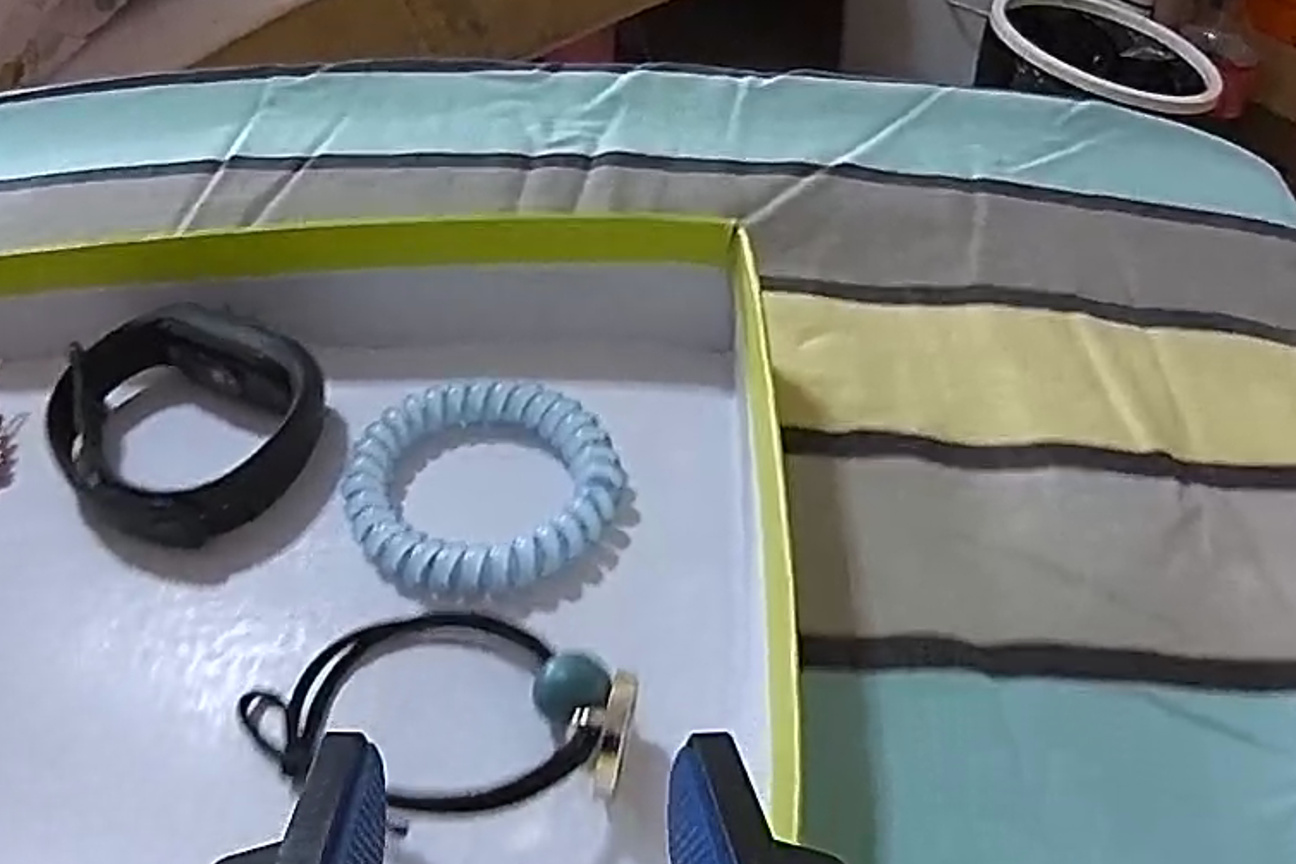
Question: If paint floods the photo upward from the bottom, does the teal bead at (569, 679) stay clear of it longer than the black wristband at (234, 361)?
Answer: no

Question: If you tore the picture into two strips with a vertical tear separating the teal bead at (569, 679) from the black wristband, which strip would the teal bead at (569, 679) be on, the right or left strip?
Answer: right

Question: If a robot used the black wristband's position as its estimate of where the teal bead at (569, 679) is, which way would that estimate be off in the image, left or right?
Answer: left

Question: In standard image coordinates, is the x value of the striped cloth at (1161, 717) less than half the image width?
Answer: no

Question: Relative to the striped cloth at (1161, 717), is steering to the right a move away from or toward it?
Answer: toward

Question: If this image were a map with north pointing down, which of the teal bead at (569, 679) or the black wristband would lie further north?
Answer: the teal bead

